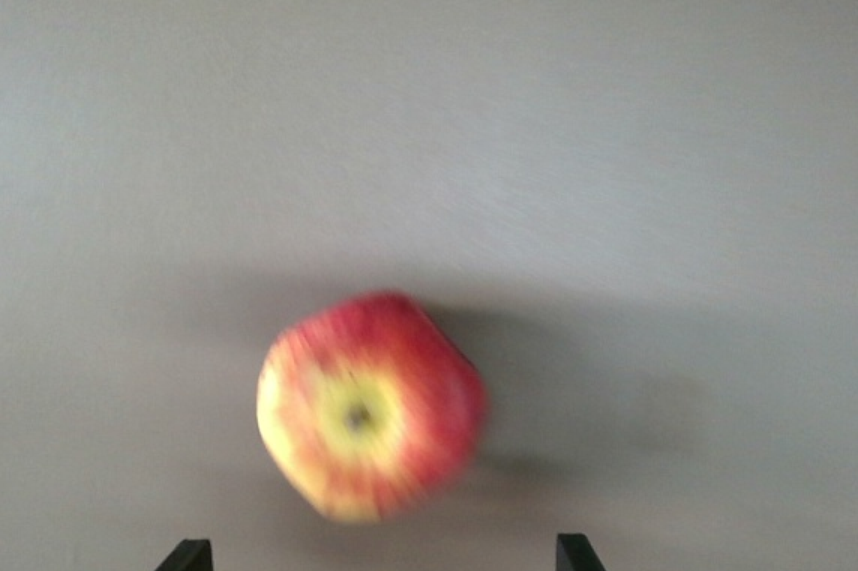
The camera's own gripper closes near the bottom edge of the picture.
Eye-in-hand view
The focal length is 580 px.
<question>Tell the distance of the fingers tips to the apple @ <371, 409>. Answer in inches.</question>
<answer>Right now, the apple @ <371, 409> is 1.6 in from the gripper tips.</answer>
